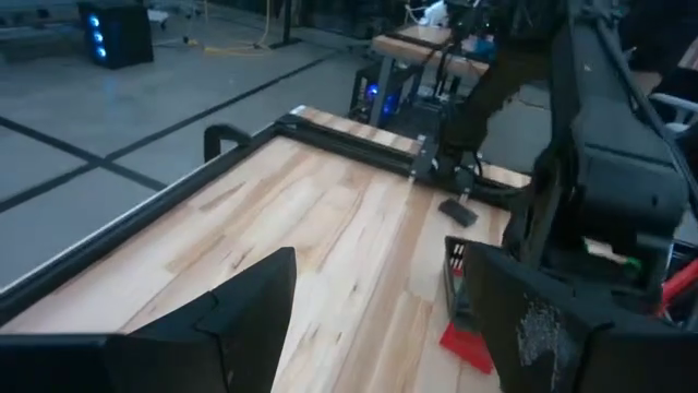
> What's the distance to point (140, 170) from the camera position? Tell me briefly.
Seen from the camera, point (140, 170) lies at a depth of 6.6 feet.
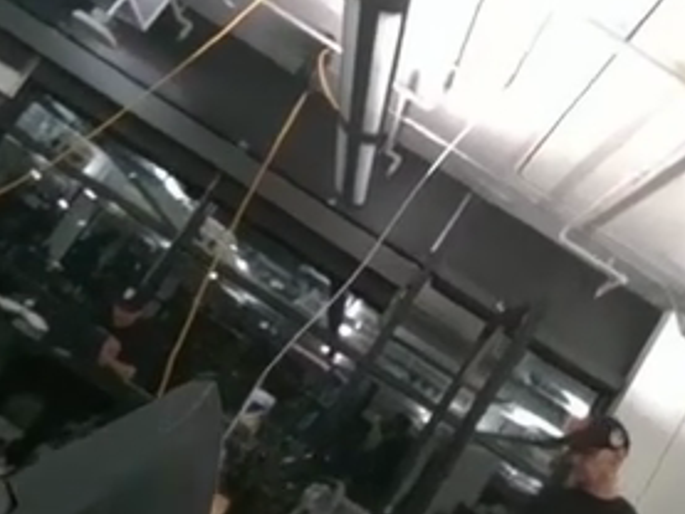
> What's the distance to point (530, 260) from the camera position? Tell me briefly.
Seen from the camera, point (530, 260) lies at a depth of 16.9 feet.
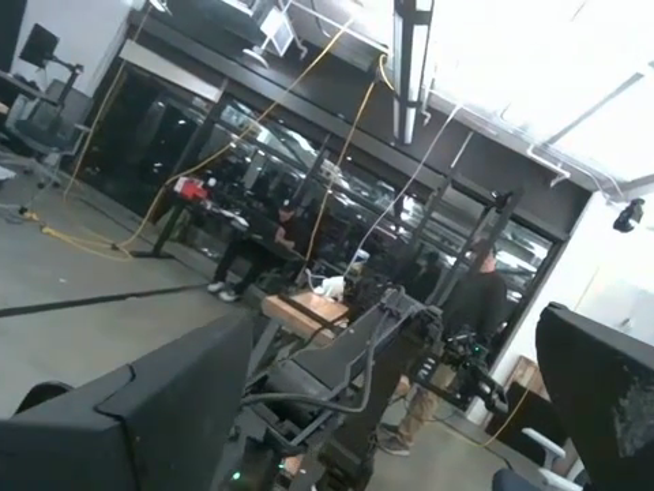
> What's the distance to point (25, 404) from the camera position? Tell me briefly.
Seen from the camera, point (25, 404) lies at a depth of 2.2 feet.
